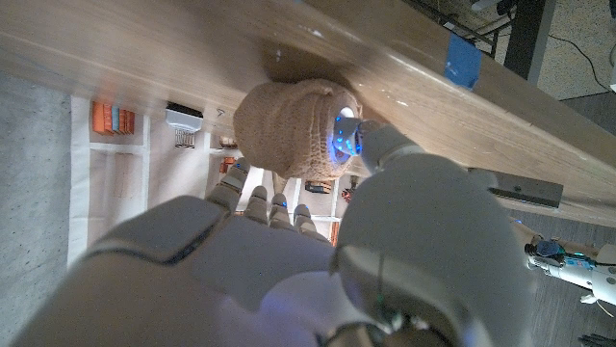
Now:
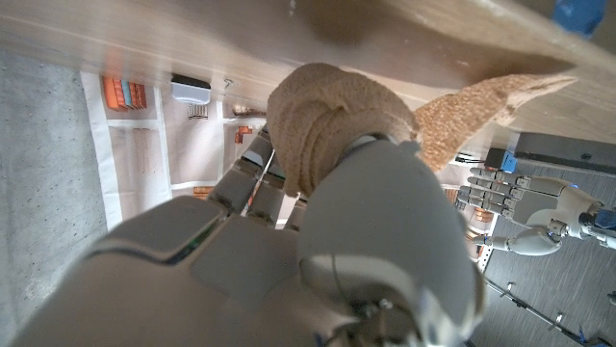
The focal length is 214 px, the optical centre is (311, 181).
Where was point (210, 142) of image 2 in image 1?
[194, 170]
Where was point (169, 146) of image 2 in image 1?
[152, 172]
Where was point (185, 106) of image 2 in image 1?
[173, 135]
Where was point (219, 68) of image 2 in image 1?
[214, 99]
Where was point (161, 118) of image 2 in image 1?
[147, 144]
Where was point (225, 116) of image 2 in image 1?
[212, 146]
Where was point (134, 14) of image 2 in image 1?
[151, 50]
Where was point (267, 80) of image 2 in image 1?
hidden
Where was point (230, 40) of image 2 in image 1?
[228, 75]
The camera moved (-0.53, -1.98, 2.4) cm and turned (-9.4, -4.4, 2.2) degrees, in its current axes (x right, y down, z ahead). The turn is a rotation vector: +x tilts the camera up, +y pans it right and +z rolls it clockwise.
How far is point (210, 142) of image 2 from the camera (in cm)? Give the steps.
Same point in image 1: (194, 170)
Lens distortion: small
With the camera's turn undone = (194, 170) rotated by (9.4, 4.4, -2.2) degrees = (211, 139)
Disparity in y = 139 - 142 = -3 px, too small to triangulate
Depth ≈ 73.9 cm
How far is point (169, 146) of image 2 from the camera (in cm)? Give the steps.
Same point in image 1: (152, 172)
Lens distortion: small
With the camera's turn undone = (152, 172) rotated by (9.4, 4.4, -2.2) degrees = (173, 143)
Disparity in x = 173 - 169 = 4 px, too small to triangulate
Depth ≈ 71.0 cm
